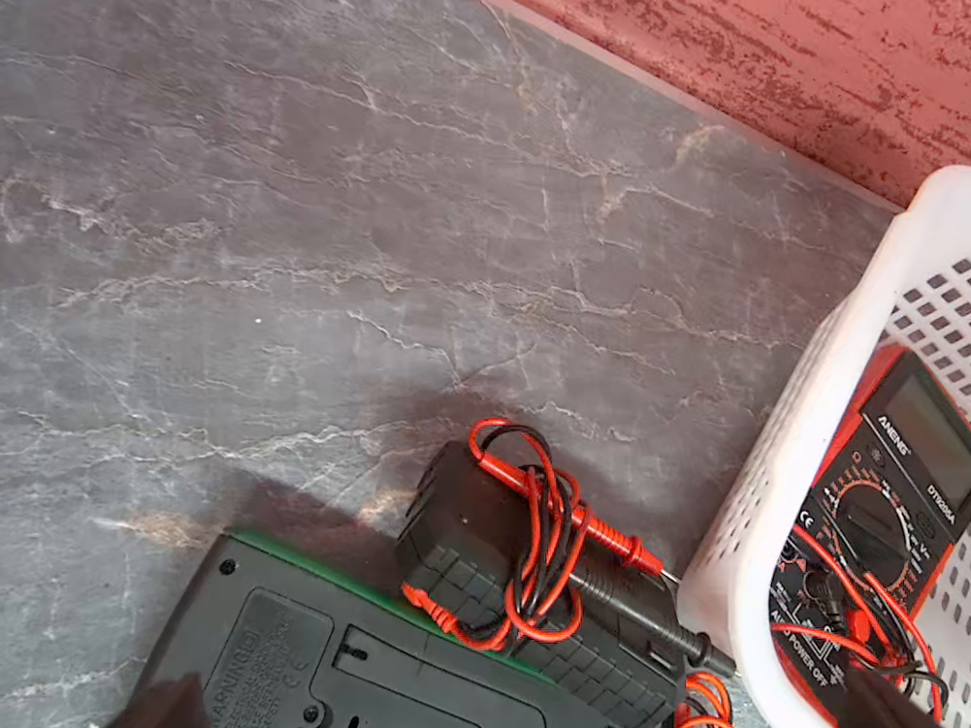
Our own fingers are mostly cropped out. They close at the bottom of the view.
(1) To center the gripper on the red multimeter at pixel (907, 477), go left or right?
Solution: Right.
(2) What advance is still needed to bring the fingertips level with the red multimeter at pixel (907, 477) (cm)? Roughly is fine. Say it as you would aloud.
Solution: Twenty centimetres.
